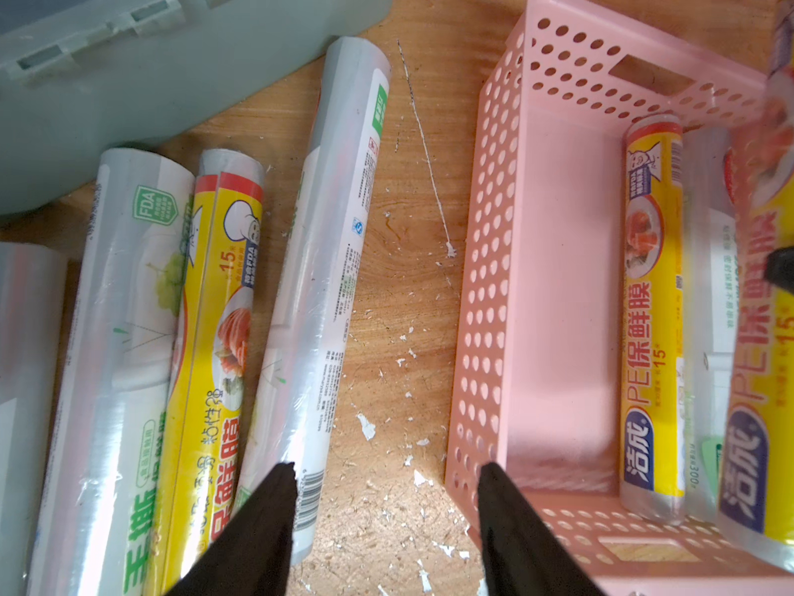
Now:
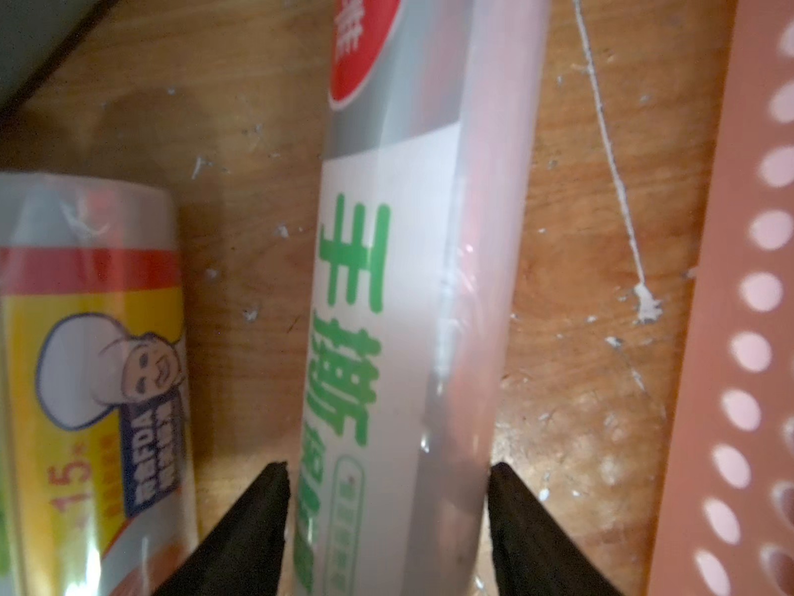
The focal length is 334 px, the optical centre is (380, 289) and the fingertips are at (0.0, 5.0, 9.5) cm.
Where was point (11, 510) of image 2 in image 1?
[204, 267]
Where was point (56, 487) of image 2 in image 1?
[222, 260]
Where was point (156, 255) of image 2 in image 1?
[260, 190]
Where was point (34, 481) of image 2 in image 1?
[216, 256]
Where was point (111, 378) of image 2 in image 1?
[246, 227]
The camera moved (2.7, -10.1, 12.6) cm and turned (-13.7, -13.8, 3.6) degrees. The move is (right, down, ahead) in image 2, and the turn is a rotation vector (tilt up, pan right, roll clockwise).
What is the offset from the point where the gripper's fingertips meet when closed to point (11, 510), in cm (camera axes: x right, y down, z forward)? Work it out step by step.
In image 1: (204, 267)
Lens distortion: small
Corrected for the turn = (204, 267) rotated by (13.7, 13.8, -3.6) degrees = (289, 198)
Parallax in y = 198 - 510 = -312 px
Pixels from centre = 198 - 289 = -91 px
Depth = (focal length × move down - pixels from centre × move ahead) / parallax = (334 × (-10.1) - (-91) × 12.6) / (-312) = (-3373.4 - (-1146.6)) / (-312) = -2226.8 / (-312) = 7.1 cm
Right of the camera ≈ -7.9 cm
Down from the camera ≈ 4.4 cm
Offset = (right, down, depth) - fingertips = (-7.9, 4.4, 7.1) - (0.0, 5.0, 9.5) = (-7.9, -0.6, -2.4) cm
Is that point where the fingertips would close? no
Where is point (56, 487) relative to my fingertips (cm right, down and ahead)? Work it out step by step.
In image 1: (222, 260)
Lens distortion: small
Corrected for the turn = (222, 260) rotated by (13.7, 13.8, -3.6) degrees = (304, 189)
Parallax in y = 189 - 487 = -298 px
Pixels from centre = 189 - 289 = -100 px
Depth = (focal length × move down - pixels from centre × move ahead) / parallax = (334 × (-10.1) - (-100) × 12.6) / (-298) = (-3373.4 - (-1260)) / (-298) = -2113.4 / (-298) = 7.1 cm
Right of the camera ≈ -6.9 cm
Down from the camera ≈ 3.9 cm
Offset = (right, down, depth) - fingertips = (-6.9, 3.9, 7.1) - (0.0, 5.0, 9.5) = (-6.9, -1.1, -2.4) cm
Is that point where the fingertips would close? no
